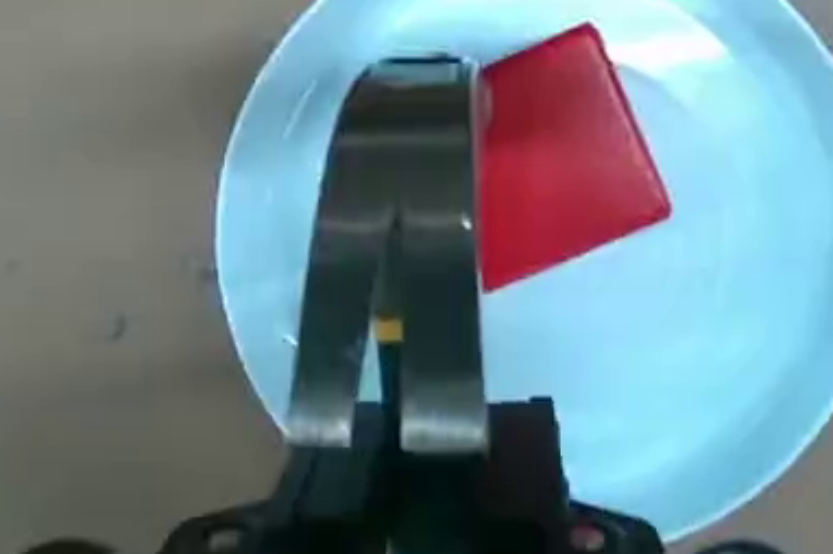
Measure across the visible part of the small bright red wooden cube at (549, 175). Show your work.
Actual size ~ 4.8 cm
Endpoints: (502, 62), (582, 253)
Size in pixels = sqrt((582 - 502)**2 + (253 - 62)**2) = 207 px
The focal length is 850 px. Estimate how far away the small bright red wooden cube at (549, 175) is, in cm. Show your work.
Distance from the camera = focal length * actual size / size in pixels = 850 * 4.8 / 207 = 19.7 cm
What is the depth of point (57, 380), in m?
0.263
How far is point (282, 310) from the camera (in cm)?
24.5
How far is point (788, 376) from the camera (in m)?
0.246
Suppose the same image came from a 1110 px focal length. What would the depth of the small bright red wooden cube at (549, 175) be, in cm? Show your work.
Distance from the camera = focal length * actual size / size in pixels = 1110 * 4.8 / 207 = 25.7 cm
